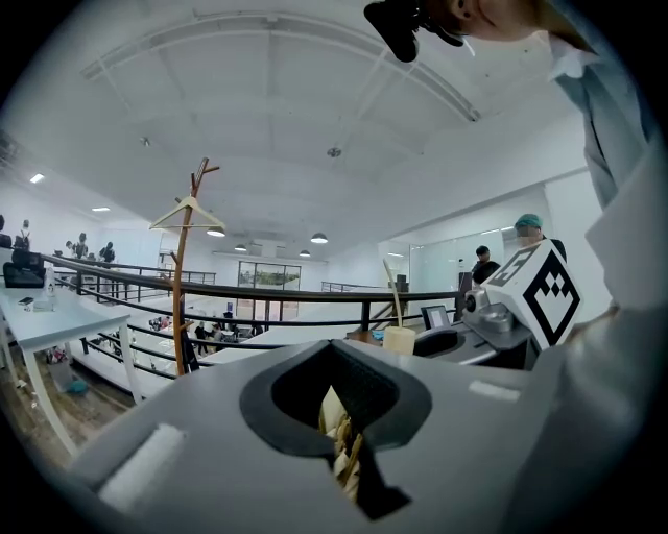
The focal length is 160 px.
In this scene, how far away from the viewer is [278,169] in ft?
10.457

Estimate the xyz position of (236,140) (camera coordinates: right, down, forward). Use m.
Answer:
(-1.820, -2.415, 2.279)

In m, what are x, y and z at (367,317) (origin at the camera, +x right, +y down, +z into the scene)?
(0.315, 0.449, 1.281)

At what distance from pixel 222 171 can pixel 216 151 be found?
1.943 feet

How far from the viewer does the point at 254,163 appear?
2.920 meters

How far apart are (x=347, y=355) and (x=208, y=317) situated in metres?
1.188

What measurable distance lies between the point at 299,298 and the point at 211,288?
58.8 centimetres

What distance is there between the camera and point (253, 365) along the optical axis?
65 millimetres

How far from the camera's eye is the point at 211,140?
83.47 inches

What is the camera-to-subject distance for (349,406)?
0.075 meters

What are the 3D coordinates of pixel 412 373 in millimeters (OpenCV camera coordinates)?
(37, 49, 58)

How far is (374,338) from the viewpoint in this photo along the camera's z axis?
42.03 inches

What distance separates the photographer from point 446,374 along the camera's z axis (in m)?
0.055

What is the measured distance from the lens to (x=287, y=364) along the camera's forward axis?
0.226 ft

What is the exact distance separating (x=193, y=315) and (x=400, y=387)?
1275 millimetres

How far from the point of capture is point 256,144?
8.110 ft
